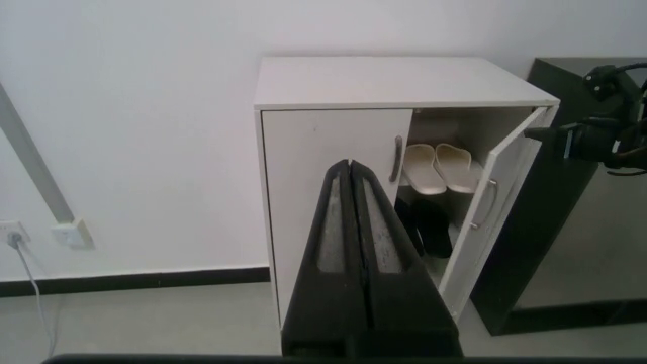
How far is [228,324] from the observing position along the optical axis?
3.179 ft

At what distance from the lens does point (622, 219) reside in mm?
704

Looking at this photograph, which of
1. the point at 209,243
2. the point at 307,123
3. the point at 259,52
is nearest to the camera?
the point at 307,123

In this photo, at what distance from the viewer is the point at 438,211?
0.857 m

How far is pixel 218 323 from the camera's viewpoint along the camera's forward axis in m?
0.971

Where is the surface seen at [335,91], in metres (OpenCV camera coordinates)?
(0.021, -0.147, 0.513)

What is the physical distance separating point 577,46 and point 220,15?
774 millimetres

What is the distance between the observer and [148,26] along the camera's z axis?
622mm

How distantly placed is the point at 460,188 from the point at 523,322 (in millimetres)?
541

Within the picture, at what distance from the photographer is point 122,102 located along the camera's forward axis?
69.8 cm

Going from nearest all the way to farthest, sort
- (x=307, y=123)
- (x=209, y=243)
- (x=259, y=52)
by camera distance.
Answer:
(x=307, y=123) < (x=259, y=52) < (x=209, y=243)

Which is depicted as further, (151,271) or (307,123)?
(151,271)

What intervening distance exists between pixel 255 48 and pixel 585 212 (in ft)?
2.452

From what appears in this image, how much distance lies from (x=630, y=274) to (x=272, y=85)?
1016mm

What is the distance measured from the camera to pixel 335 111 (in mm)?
483

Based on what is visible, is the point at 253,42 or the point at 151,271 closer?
the point at 253,42

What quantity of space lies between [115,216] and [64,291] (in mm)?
378

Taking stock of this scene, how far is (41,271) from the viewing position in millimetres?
960

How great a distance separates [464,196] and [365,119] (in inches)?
17.04

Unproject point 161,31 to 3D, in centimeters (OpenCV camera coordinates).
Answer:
(-30.7, -29.6, 62.9)

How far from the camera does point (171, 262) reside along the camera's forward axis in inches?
38.90

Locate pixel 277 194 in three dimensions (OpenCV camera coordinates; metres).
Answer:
(-0.074, 0.014, 0.553)

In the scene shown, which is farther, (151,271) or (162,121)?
(151,271)
